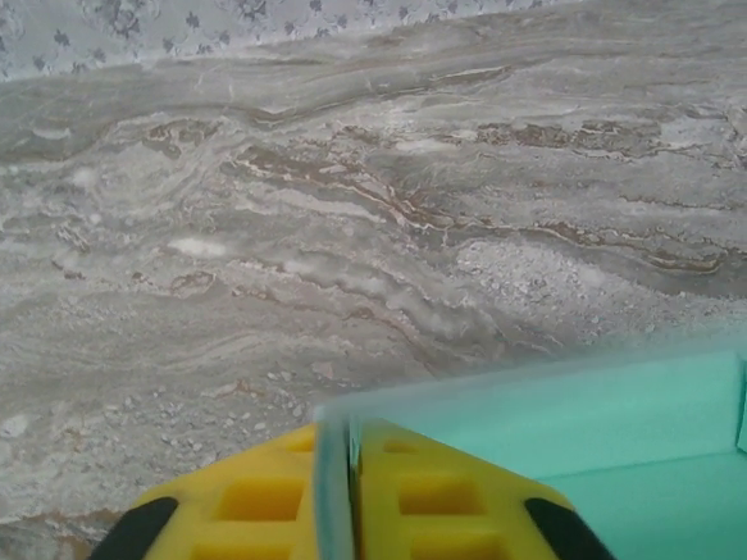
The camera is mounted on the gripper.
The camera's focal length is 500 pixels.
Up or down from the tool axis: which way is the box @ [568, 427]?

Move the gripper down.

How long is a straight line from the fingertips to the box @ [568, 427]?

It's 4.2 in.

